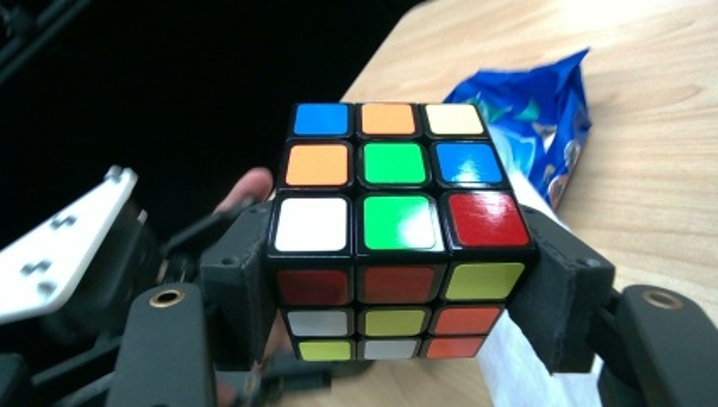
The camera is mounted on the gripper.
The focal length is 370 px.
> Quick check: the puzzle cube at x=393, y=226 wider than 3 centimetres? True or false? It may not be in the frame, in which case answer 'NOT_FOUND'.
True.
